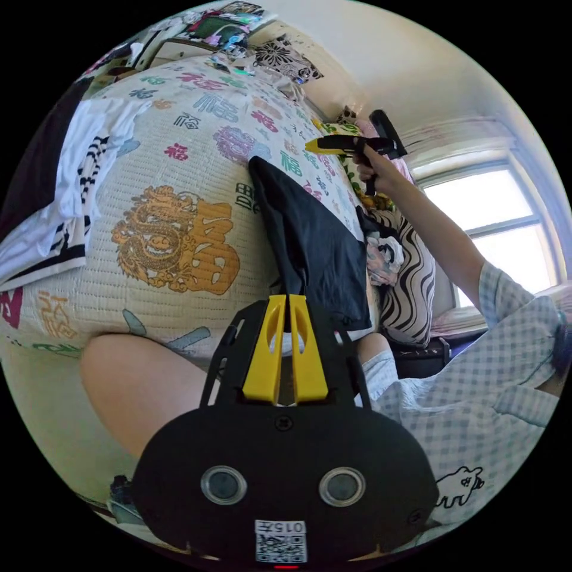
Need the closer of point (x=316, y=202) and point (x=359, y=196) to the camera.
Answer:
The nearer one is point (x=316, y=202).
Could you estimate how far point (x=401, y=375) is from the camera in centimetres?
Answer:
66.2 cm from the camera.
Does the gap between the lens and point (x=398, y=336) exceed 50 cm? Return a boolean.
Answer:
True
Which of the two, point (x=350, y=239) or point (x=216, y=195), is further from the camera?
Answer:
That would be point (x=350, y=239).
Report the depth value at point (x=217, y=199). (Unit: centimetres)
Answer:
Maybe 25.8 cm.
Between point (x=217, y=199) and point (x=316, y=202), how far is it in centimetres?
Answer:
Just about 30.3 cm.
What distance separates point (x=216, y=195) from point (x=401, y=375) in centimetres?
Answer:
Approximately 99.7 cm.
